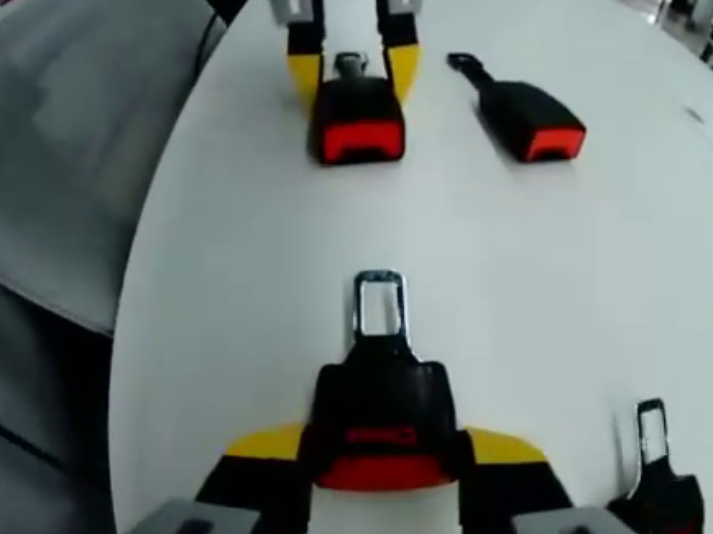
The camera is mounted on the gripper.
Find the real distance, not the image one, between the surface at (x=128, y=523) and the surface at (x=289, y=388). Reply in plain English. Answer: Close to 109mm.
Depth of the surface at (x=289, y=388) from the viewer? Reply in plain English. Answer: 136mm from the camera.
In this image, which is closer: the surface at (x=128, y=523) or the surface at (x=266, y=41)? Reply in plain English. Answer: The surface at (x=128, y=523) sits closer.
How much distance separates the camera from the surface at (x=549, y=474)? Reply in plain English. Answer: Approximately 67mm.
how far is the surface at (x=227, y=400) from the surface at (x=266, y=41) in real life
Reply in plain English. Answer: About 354mm apart.
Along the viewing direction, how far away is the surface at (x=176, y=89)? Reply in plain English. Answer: I'd say 296mm.
